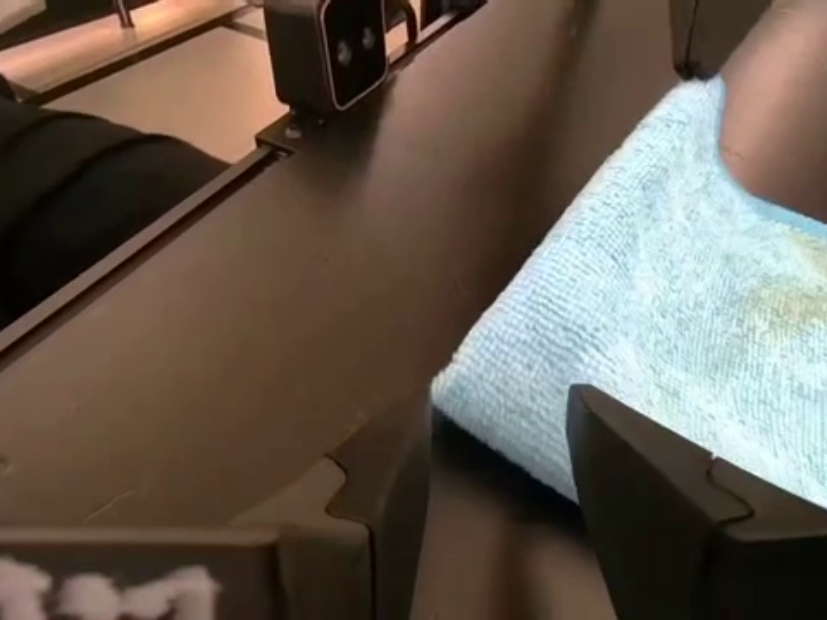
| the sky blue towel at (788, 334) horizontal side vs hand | Right |
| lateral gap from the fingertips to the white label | 3.8 cm to the left |
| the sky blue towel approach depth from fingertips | 6.2 cm |
